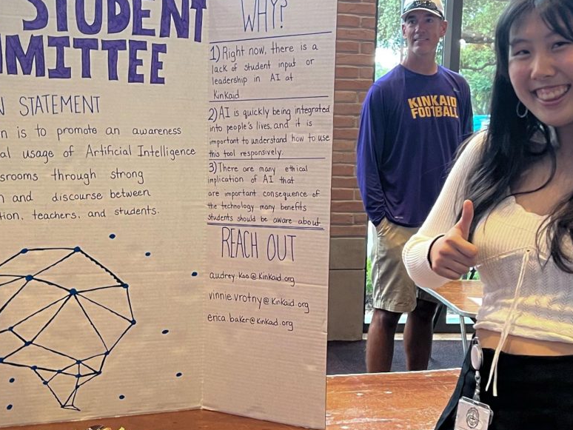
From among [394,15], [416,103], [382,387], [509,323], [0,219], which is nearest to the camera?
[509,323]

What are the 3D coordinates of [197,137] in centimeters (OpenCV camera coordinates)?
(-18, -16, 168)

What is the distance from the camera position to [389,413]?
1.77 metres

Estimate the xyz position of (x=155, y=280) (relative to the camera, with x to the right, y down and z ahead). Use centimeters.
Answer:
(-27, 13, 167)

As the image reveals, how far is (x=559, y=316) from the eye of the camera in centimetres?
128

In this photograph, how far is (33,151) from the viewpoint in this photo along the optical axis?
156 cm

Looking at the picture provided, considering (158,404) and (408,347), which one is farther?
(408,347)

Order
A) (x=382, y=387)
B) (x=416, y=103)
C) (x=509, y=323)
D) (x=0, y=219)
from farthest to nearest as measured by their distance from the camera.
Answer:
(x=416, y=103)
(x=382, y=387)
(x=0, y=219)
(x=509, y=323)

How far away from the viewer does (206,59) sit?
1.68 metres

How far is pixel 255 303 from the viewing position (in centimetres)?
167

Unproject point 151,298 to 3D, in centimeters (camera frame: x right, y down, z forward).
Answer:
(-28, 17, 167)

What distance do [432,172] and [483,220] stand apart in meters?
2.29

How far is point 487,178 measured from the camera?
1414 millimetres

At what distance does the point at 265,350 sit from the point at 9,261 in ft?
1.76

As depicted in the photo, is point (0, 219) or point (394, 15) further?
point (394, 15)

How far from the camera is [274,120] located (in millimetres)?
1637

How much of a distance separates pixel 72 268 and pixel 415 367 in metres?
2.45

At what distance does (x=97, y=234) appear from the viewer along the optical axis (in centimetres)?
161

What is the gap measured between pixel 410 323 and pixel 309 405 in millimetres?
2138

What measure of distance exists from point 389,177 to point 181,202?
209cm

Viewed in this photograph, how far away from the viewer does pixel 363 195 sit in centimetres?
364

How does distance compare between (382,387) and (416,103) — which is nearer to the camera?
(382,387)

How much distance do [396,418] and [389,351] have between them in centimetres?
190
